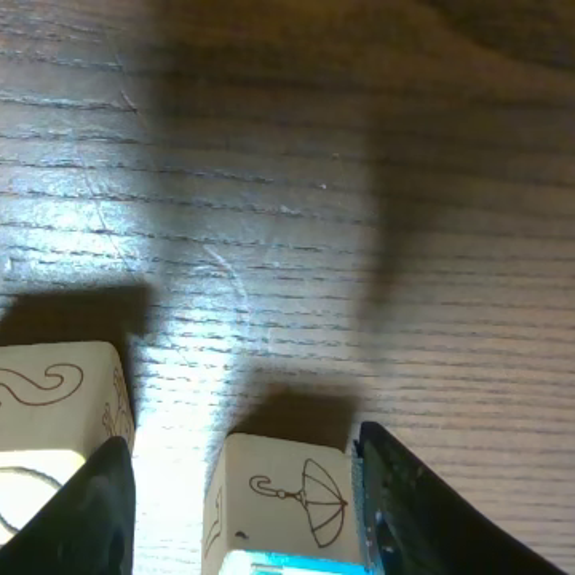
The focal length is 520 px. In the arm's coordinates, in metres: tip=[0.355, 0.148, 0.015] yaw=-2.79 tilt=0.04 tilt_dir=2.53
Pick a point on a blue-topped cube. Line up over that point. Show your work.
Blue-topped cube: at (275, 489)
Where the gripper would land: (229, 389)
Error right in the image ≈ 0.010 m
Error up in the image ≈ -0.013 m
Image right, in the arm's axes = (cos(yaw), sin(yaw)) = (cos(-2.79), sin(-2.79)) = (-0.939, -0.344)
Image up, in the arm's axes = (-sin(yaw), cos(yaw)) = (0.344, -0.939)
Move = error right × image right + error up × image up = 0.010 × (-0.939, -0.344) + (-0.013) × (0.344, -0.939) = (-0.014, 0.009) m
New position = tip + move = (0.355, 0.148) + (-0.014, 0.009) = (0.341, 0.157) m
Distance to move = √((-0.014)² + 0.009²) = 0.017 m
Lined up before moving (within 0.02 m)? 0.017 < 0.02, so yes
